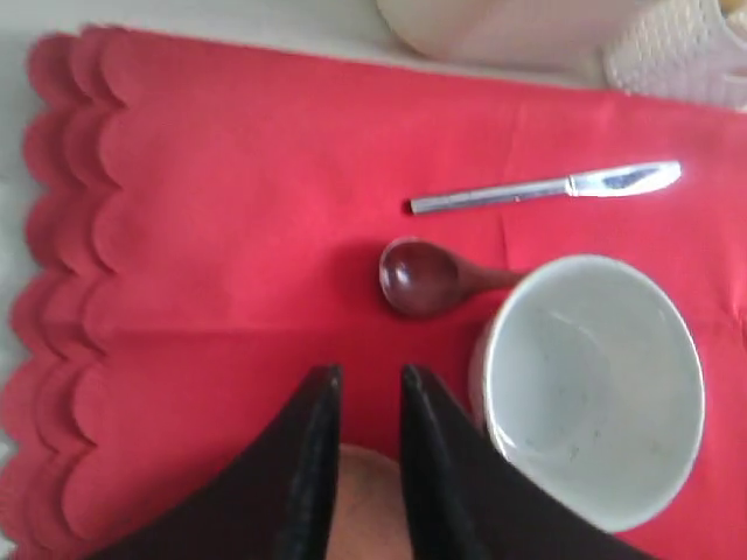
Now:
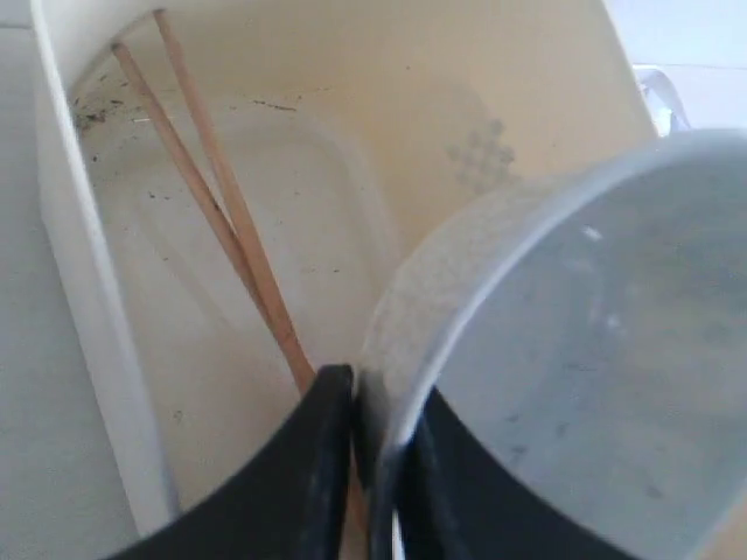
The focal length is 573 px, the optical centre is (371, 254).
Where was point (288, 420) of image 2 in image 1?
on the gripper
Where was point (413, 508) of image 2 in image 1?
on the gripper
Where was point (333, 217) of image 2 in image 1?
out of view
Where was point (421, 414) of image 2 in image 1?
on the gripper
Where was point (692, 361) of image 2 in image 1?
out of view
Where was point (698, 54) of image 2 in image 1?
out of view
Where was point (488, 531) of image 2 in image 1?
on the gripper
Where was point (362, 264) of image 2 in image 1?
out of view
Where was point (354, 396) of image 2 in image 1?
on the gripper
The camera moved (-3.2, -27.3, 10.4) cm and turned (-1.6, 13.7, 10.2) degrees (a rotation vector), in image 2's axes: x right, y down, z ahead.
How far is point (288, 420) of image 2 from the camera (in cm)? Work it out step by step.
In image 1: it moves with the camera, so can't triangulate
Depth by eye ≈ 9.1 cm
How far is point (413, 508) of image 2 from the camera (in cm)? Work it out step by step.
In image 1: it moves with the camera, so can't triangulate
Depth by eye ≈ 8.7 cm
